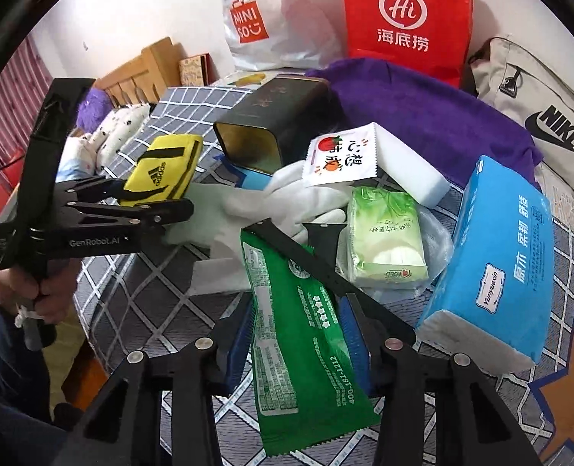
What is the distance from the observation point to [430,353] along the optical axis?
0.407 ft

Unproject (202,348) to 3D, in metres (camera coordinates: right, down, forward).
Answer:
(-0.030, 0.040, 0.071)

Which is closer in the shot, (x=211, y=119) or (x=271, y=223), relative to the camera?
(x=271, y=223)

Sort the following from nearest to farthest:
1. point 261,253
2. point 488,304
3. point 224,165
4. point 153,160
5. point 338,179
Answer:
1. point 488,304
2. point 261,253
3. point 338,179
4. point 153,160
5. point 224,165

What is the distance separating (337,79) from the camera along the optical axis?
0.32 m

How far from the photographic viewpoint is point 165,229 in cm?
20.5

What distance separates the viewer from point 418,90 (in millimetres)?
304

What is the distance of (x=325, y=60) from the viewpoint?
37.6 cm

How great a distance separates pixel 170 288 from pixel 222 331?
129 millimetres

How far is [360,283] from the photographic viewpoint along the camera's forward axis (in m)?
0.15

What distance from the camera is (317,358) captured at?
0.348ft

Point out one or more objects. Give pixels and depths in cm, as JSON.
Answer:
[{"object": "white sachet", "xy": [344, 158], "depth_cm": 18.2}, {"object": "white cloth", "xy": [294, 197], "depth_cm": 18.9}, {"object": "white block", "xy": [413, 174], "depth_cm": 15.8}, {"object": "black strap", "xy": [325, 273], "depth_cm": 14.1}, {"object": "pale green tissue pack", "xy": [386, 242], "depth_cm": 14.8}, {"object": "green packet", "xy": [302, 346], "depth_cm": 11.0}]

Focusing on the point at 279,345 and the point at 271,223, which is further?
the point at 271,223

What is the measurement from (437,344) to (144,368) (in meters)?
0.17

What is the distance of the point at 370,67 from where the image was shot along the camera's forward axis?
331mm

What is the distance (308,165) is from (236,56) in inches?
17.97

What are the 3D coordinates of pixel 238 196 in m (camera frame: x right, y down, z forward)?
(-0.044, -0.033, 0.211)

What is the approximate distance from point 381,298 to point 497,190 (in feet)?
0.41
